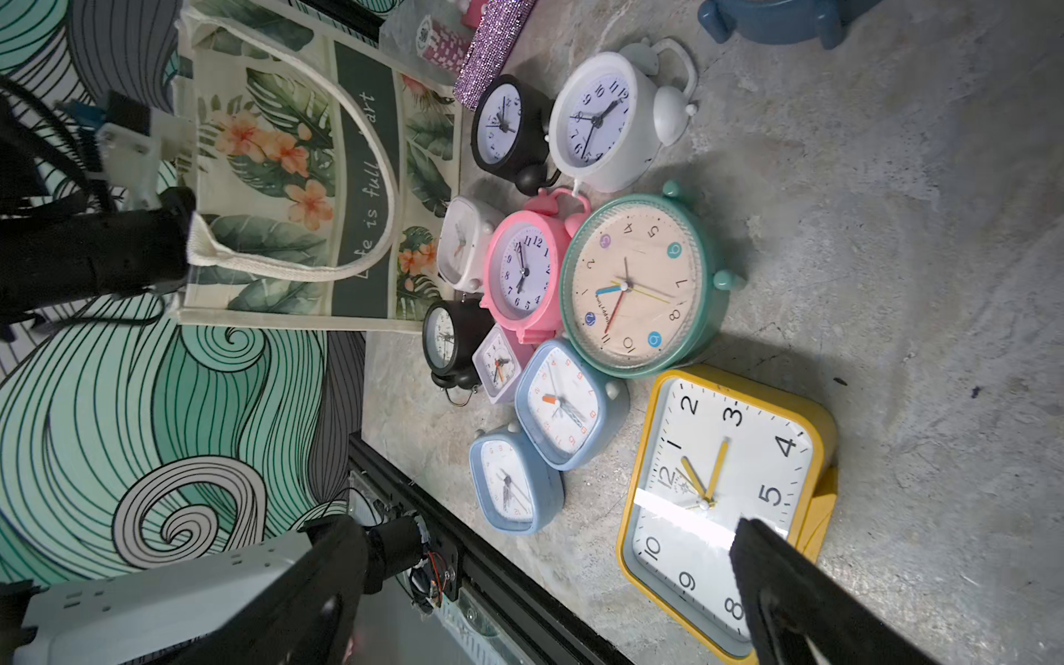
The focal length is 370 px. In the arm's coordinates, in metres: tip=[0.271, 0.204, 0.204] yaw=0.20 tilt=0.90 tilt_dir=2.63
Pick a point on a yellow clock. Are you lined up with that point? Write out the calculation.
Yellow clock: at (737, 449)
Going straight down, the gripper lands at: (750, 436)
Error right in the picture ≈ -0.008 m
Error up in the picture ≈ -0.009 m
Picture right, in the arm's axes = (cos(yaw), sin(yaw)) = (cos(0.20), sin(0.20)) = (0.980, 0.199)
Picture up, in the arm's axes = (-sin(yaw), cos(yaw)) = (-0.199, 0.980)
Move = error right × picture right + error up × picture up = -0.008 × (0.980, 0.199) + (-0.009) × (-0.199, 0.980) = (-0.006, -0.010) m
Goal = tip + move = (0.271, 0.204) + (-0.006, -0.010) = (0.265, 0.194) m
Length of the move = √((-0.006)² + (-0.010)²) = 0.012 m
Lined up (within 0.02 m)? 0.012 < 0.02, so yes
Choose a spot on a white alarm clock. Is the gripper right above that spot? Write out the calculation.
White alarm clock: at (615, 116)
Going straight down, the gripper lands at: (750, 436)
Error right in the picture ≈ -0.083 m
Error up in the picture ≈ 0.218 m
Picture right, in the arm's axes = (cos(yaw), sin(yaw)) = (cos(0.20), sin(0.20)) = (0.980, 0.199)
Picture up, in the arm's axes = (-sin(yaw), cos(yaw)) = (-0.199, 0.980)
Move = error right × picture right + error up × picture up = -0.083 × (0.980, 0.199) + 0.218 × (-0.199, 0.980) = (-0.125, 0.197) m
Goal = tip + move = (0.271, 0.204) + (-0.125, 0.197) = (0.146, 0.401) m
Length of the move = √((-0.125)² + 0.197²) = 0.233 m
Lined up (within 0.02 m)? 0.233 ≥ 0.02, so no
